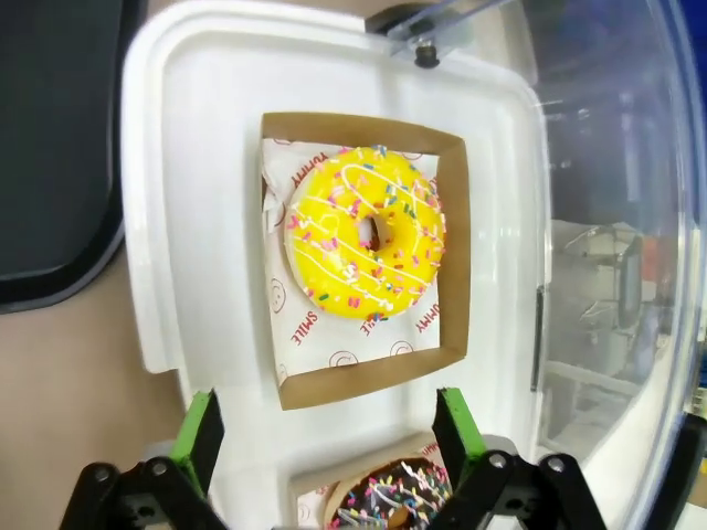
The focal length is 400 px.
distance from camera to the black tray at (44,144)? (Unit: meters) 0.144 m.
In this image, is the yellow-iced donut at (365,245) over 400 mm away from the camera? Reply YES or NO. NO.
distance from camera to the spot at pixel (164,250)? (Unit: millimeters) 163 mm.
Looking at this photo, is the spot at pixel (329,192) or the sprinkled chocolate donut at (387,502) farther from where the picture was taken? The sprinkled chocolate donut at (387,502).
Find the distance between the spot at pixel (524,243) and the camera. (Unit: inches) 12.4 in.
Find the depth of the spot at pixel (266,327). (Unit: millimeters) 211 mm.
